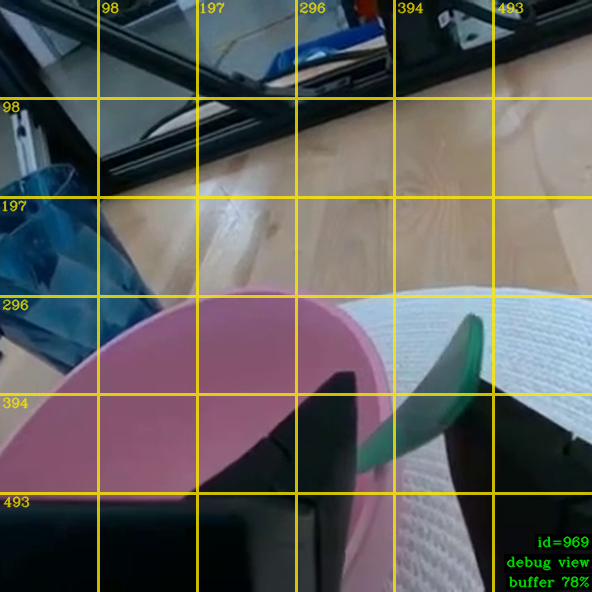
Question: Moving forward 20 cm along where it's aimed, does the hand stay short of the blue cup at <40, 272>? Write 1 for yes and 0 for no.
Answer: 0

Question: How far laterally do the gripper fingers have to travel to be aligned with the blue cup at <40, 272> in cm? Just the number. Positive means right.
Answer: -16.0

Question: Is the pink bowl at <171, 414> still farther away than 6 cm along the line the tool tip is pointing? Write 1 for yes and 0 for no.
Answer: 1

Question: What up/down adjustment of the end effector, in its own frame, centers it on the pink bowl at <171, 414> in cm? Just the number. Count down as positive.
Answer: +6.7

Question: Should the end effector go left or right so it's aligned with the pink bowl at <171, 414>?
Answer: left

